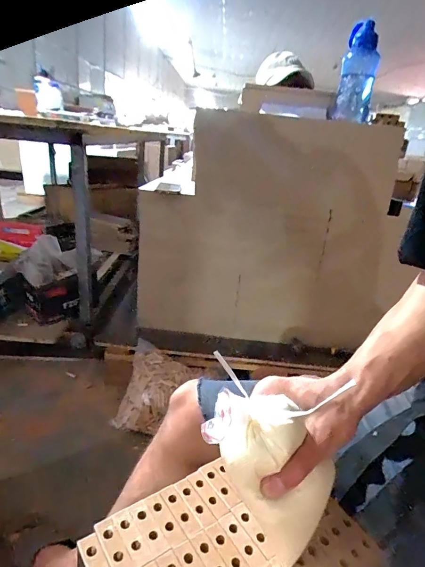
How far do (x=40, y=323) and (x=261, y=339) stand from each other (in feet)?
2.51

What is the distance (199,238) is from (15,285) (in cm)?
60.6

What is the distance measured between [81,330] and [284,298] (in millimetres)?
745

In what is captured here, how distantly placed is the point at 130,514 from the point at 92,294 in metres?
1.10

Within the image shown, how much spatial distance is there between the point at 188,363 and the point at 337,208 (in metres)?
0.68

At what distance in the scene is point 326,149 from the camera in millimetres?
1065

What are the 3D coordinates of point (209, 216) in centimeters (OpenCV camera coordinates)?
(-0.9, -20.6, 109.3)

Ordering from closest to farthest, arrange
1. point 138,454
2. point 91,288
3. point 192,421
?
point 192,421 < point 138,454 < point 91,288

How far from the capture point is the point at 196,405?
0.51 m

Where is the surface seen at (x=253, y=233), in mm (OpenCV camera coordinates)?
(131, -158, 1122)

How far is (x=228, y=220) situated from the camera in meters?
1.10

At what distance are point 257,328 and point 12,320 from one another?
0.82 meters

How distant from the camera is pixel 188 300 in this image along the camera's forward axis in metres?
1.22

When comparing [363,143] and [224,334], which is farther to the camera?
[224,334]

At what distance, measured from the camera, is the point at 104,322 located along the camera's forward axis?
137.7 centimetres

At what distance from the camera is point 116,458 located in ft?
3.10

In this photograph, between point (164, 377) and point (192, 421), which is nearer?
point (192, 421)

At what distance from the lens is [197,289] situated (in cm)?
121.7

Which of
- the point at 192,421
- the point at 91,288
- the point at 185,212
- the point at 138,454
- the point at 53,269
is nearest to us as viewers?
the point at 192,421

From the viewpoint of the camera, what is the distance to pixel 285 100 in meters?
1.02

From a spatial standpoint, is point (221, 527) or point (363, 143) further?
point (363, 143)

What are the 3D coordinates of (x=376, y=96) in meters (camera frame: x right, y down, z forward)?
(0.444, -0.505, 0.958)

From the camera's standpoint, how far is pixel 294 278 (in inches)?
46.59
